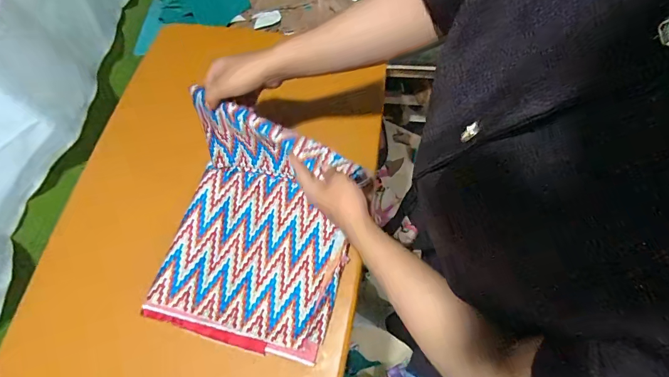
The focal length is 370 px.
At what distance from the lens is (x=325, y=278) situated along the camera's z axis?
547 millimetres

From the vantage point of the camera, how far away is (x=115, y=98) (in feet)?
3.061

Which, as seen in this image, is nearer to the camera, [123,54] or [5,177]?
[5,177]

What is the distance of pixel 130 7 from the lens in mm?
933

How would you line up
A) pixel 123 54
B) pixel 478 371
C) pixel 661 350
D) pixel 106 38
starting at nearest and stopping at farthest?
pixel 661 350 → pixel 478 371 → pixel 106 38 → pixel 123 54

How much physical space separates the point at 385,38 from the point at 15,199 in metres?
0.731

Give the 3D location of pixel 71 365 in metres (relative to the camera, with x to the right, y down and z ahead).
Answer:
(-0.379, 0.255, 0.546)

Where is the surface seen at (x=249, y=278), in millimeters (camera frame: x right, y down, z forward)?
(-126, 132, 551)

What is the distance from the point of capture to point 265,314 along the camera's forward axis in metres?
0.529

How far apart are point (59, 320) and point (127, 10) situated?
74.1 cm

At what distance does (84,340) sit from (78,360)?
28 mm

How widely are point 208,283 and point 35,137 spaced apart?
47.4 centimetres

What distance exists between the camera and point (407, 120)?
4.176ft

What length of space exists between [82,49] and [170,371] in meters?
0.677

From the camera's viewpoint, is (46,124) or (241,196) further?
(46,124)

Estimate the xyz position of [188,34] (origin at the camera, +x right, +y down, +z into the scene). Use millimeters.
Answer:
(-292, -308, 745)

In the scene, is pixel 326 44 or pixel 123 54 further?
pixel 123 54

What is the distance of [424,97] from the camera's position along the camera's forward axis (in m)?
1.068

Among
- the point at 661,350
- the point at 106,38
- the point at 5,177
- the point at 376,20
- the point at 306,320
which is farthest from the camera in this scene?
the point at 106,38

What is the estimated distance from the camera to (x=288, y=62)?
0.456m

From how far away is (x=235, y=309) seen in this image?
534 mm

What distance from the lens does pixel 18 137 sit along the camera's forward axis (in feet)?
2.232

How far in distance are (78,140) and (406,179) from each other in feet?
3.271
